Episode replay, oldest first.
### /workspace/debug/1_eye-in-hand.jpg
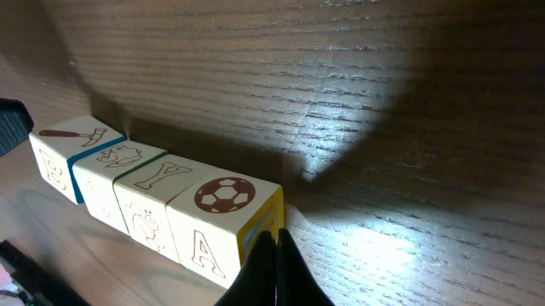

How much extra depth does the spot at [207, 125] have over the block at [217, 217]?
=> Looks like 0.9 inches.
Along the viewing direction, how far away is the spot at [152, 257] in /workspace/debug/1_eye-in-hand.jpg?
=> 7.5 inches, roughly.
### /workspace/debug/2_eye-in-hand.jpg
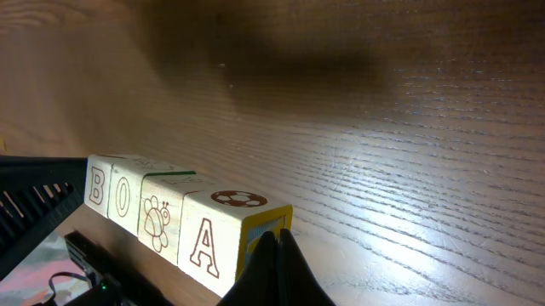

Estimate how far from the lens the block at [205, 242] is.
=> The depth is 3.9 inches.
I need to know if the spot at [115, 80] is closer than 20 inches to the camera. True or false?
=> true
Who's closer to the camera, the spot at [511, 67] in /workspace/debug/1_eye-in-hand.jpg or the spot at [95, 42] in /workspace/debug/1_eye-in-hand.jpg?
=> Should be the spot at [511, 67] in /workspace/debug/1_eye-in-hand.jpg.
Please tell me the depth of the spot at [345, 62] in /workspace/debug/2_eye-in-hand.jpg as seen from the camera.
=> It's 6.3 inches away.
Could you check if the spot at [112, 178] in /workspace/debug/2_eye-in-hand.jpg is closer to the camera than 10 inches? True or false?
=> true
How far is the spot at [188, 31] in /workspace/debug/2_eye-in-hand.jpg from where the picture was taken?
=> It's roughly 9.0 inches from the lens.
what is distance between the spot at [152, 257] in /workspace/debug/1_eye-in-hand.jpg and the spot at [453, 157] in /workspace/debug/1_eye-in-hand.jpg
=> About 7.5 inches, straight-line.
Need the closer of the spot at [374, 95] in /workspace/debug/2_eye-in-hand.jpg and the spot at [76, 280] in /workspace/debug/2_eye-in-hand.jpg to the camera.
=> The spot at [374, 95] in /workspace/debug/2_eye-in-hand.jpg is closer to the camera.
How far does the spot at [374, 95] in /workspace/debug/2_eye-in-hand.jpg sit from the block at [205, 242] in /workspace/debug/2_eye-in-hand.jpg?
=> roughly 4.7 inches
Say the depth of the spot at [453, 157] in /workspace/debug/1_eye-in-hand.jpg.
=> Roughly 2.7 inches.
